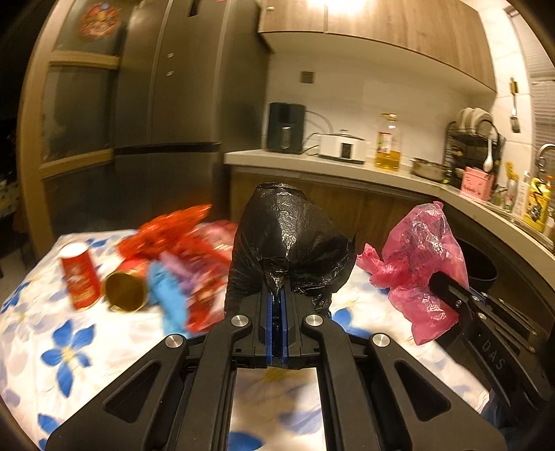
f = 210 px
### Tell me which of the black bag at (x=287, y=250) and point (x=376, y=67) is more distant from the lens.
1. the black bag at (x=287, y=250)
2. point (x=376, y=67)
2

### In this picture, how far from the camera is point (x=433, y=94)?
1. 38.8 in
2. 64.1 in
1

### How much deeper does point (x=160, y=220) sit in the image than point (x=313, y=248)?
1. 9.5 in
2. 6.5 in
2

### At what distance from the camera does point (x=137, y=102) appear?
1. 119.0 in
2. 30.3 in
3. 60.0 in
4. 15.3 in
2

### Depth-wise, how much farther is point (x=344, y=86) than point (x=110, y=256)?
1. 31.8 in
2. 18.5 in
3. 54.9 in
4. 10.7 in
1

